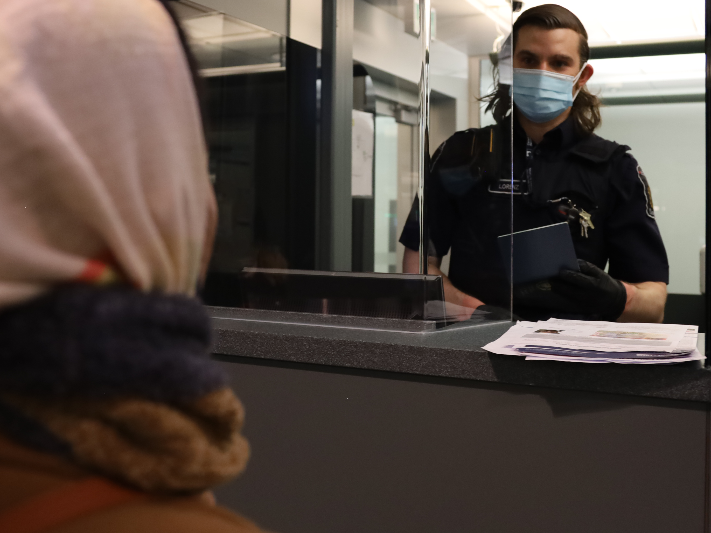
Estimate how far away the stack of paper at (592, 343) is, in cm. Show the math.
Edge pixels: (483, 347), (703, 357)
Real size: about 38.3 cm
Apparent size = sqrt((703 - 483)^2 + (357 - 347)^2) = 220 px
Focal length: about 770 px
Distance = focal length * real size / apparent size = 770 * 38.3 / 220 = 134.0 cm
